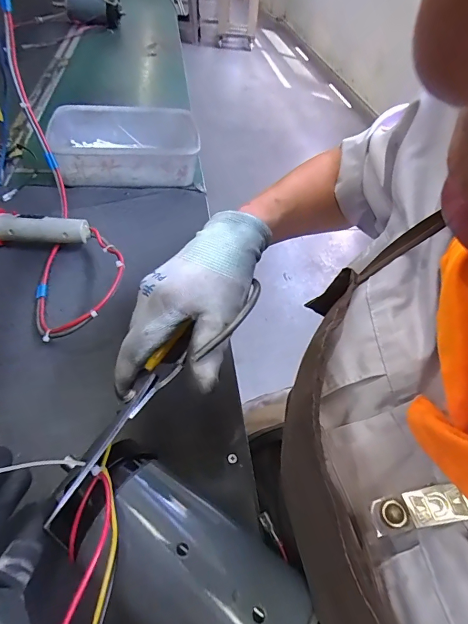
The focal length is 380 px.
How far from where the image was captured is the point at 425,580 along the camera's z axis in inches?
5.52

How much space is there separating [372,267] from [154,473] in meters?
0.191

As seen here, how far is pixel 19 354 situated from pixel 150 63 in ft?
3.856

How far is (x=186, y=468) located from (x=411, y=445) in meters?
0.193

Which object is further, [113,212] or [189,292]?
[113,212]

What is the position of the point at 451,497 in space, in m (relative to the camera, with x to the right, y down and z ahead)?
(0.077, 0.065, 0.142)

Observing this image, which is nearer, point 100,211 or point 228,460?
point 228,460

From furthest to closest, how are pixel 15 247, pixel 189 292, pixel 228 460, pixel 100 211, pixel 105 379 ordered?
pixel 100 211 → pixel 15 247 → pixel 105 379 → pixel 228 460 → pixel 189 292

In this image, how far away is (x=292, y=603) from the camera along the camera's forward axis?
0.218 meters

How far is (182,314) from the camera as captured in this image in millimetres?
269

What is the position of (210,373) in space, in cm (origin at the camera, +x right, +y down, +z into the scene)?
(-1.6, 4.1, 25.8)

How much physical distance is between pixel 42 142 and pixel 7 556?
439 mm

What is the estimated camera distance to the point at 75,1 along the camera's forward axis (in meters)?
1.523

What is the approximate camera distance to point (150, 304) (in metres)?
0.271

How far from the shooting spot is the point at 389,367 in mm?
194

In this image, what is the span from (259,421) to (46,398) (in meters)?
0.213

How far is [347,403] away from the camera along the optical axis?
0.207 meters

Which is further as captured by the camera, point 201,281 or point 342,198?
point 342,198

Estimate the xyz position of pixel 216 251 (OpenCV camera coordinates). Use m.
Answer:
(-0.014, -0.046, 0.283)

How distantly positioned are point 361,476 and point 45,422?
0.894 feet

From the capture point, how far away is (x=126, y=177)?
1.883 feet

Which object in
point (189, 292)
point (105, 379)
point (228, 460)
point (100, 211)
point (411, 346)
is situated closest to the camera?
point (411, 346)

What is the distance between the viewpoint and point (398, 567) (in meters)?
0.151
